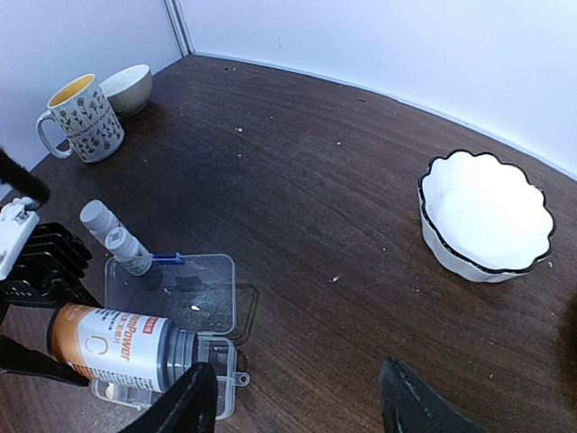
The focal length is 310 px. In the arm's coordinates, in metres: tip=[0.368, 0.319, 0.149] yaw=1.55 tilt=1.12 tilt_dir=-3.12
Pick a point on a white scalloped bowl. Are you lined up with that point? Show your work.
White scalloped bowl: at (488, 221)
Going straight down, the gripper lands at: (318, 406)
Error right in the image ≈ 0.181 m
Error up in the image ≈ 0.144 m
Image right, in the arm's axes = (cos(yaw), sin(yaw)) = (cos(1.55), sin(1.55)) = (0.021, 1.000)
Image up, in the arm's axes = (-sin(yaw), cos(yaw)) = (-1.000, 0.021)
Move = error right · image right + error up · image up = 0.181 · (0.021, 1.000) + 0.144 · (-1.000, 0.021) = (-0.140, 0.184) m
Target = tip + move = (0.368, 0.319) + (-0.140, 0.184) = (0.228, 0.503) m
Length of the move = √((-0.140)² + 0.184²) = 0.231 m
Lined up (within 0.02 m)? 0.231 ≥ 0.02, so no
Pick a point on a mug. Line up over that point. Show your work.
Mug: at (78, 107)
Going straight down, the gripper lands at: (318, 406)
Error right in the image ≈ -0.302 m
Error up in the image ≈ 0.318 m
Image right, in the arm's axes = (cos(yaw), sin(yaw)) = (cos(1.55), sin(1.55)) = (0.021, 1.000)
Image up, in the arm's axes = (-sin(yaw), cos(yaw)) = (-1.000, 0.021)
Move = error right · image right + error up · image up = -0.302 · (0.021, 1.000) + 0.318 · (-1.000, 0.021) = (-0.324, -0.295) m
Target = tip + move = (0.368, 0.319) + (-0.324, -0.295) = (0.044, 0.024) m
Length of the move = √((-0.324)² + (-0.295)²) = 0.438 m
Lined up to begin with (within 0.02 m)? 0.438 ≥ 0.02, so no
